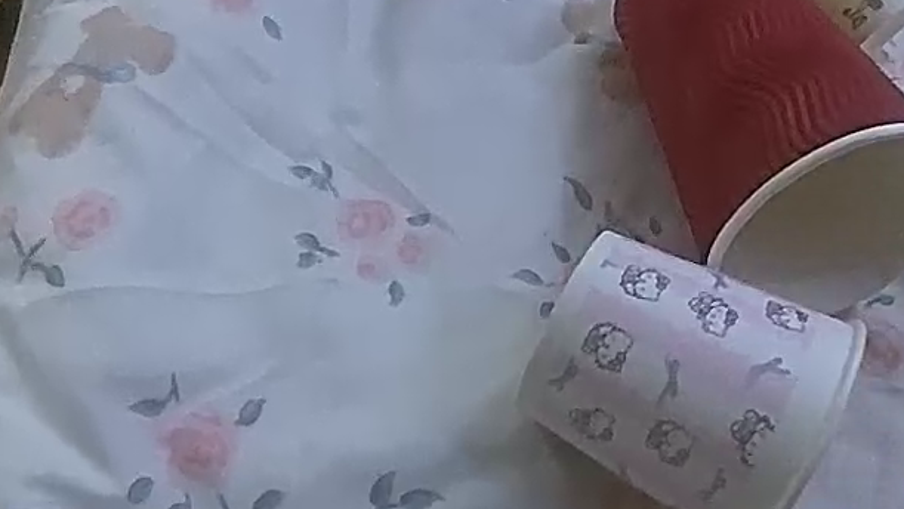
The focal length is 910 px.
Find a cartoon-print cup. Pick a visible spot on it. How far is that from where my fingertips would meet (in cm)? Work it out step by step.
Where the fingertips would meet: pixel (460, 504), depth ≈ 13.1 cm
Cartoon-print cup: pixel (681, 376), depth ≈ 20.5 cm
Ahead = object depth - fingertip depth = 20.5 - 13.1 = 7.4 cm
Right of the fingertips ≈ 5.1 cm
Down from the fingertips ≈ -1.0 cm
Straight-line distance = sqrt(ahead^2 + right^2 + down^2) = sqrt(7.4^2 + 5.1^2 + (-1.0)^2) = 9.0 cm
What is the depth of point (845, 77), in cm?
23.5
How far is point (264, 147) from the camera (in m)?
0.29
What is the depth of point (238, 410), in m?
0.24
